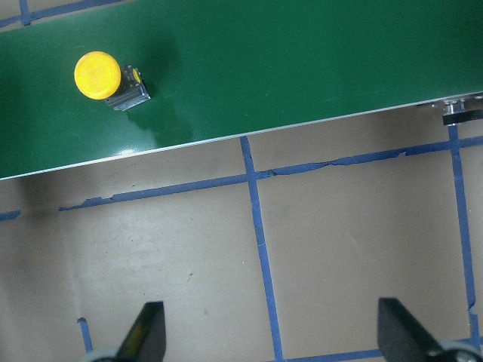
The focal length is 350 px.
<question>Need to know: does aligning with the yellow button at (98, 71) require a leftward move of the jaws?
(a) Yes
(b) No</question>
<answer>a</answer>
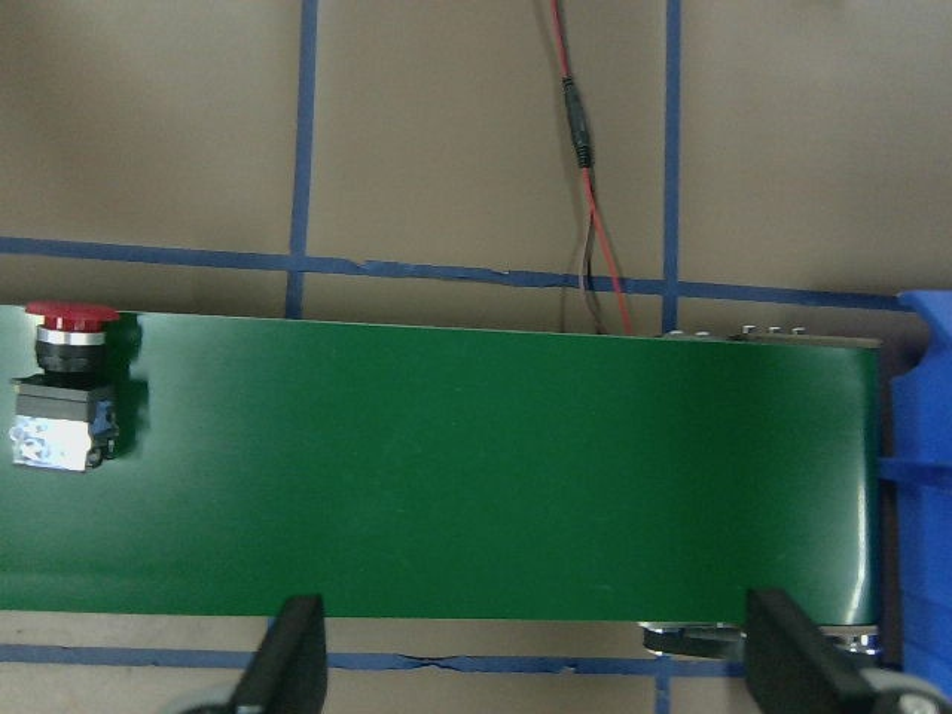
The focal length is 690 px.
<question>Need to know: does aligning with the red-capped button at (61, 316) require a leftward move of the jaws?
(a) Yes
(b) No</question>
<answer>a</answer>
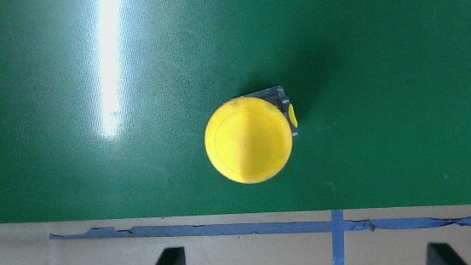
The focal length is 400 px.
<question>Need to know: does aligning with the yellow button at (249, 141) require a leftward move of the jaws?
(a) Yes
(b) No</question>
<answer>a</answer>
